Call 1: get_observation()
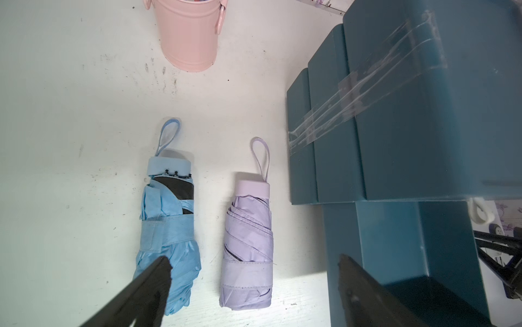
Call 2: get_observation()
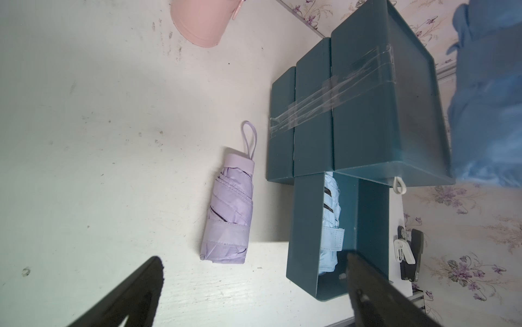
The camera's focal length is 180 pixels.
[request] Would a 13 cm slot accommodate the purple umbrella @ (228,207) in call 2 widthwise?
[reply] yes
